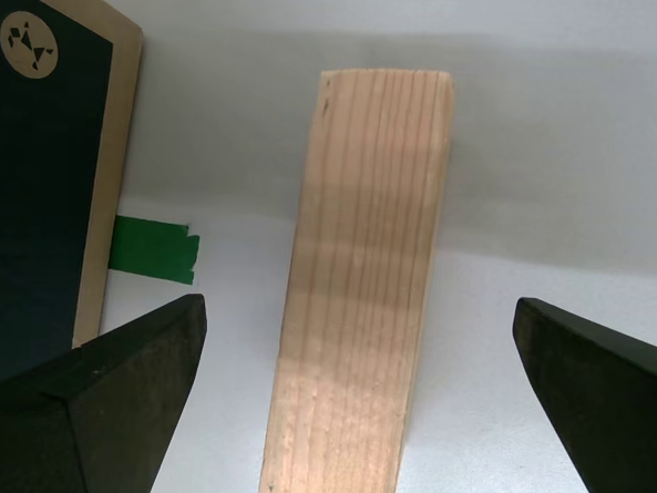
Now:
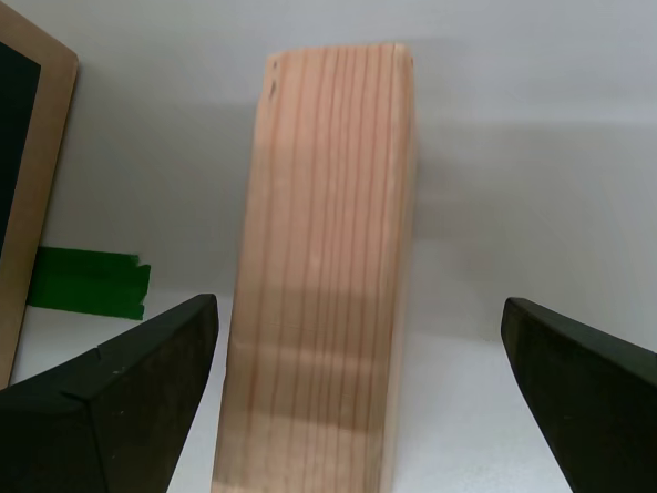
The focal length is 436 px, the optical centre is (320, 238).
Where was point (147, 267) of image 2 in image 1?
[197, 237]
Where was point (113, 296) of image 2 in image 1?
[166, 261]
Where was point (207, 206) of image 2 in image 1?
[251, 185]
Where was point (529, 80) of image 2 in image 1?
[563, 81]
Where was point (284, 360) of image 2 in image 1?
[328, 343]
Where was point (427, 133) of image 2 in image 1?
[460, 128]
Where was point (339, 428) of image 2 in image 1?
[372, 398]
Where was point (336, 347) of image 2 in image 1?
[372, 335]
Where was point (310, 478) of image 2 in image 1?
[346, 435]
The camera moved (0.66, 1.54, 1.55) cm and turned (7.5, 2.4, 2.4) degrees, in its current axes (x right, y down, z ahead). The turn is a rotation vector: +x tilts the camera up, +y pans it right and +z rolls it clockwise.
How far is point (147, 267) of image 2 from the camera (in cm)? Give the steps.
In image 1: (197, 237)
Lens distortion: small
Without the rotation = (197, 237) rotated by (-7.5, -2.4, -2.4) degrees = (177, 300)
Parallax in y = 300 − 267 = 33 px
Pixels from centre = 300 − 238 = 62 px
Depth = (focal length × move down − pixels from centre × move ahead) / parallax = (436 × 1.54 − 62 × 1.55) / 33 = (671.44 − 96.1) / 33 = 575.34 / 33 = 17.4 cm
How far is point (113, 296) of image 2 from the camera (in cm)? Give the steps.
In image 1: (166, 261)
Lens distortion: small
Without the rotation = (166, 261) rotated by (-7.5, -2.4, -2.4) degrees = (145, 327)
Parallax in x = 145 − 113 = 32 px
Pixels from centre = 145 − 320 = -175 px
Depth = (focal length × move right − pixels from centre × move ahead) / parallax = (436 × 0.66 − (-175) × 1.55) / 32 = (287.76 − (-271.25)) / 32 = 559.01 / 32 = 17.5 cm
